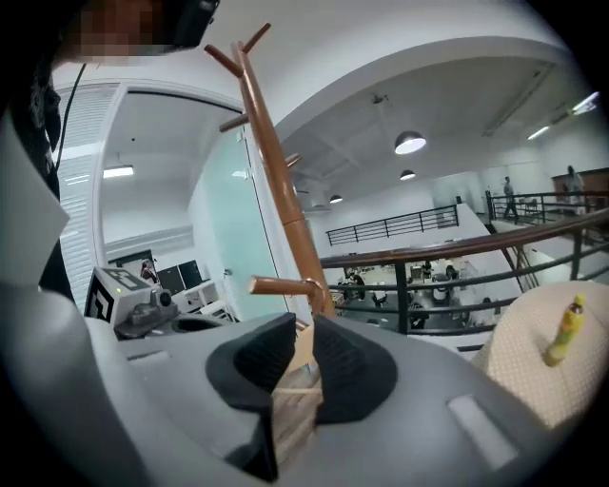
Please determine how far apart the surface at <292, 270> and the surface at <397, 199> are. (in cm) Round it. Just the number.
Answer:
593
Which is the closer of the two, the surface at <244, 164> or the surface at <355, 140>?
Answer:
surface at <244, 164>
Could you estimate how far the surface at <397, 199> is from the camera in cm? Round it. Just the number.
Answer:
516
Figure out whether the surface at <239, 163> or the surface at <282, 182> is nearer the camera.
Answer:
surface at <282, 182>
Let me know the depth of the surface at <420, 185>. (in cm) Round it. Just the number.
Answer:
450
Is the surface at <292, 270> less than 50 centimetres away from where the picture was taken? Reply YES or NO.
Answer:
NO
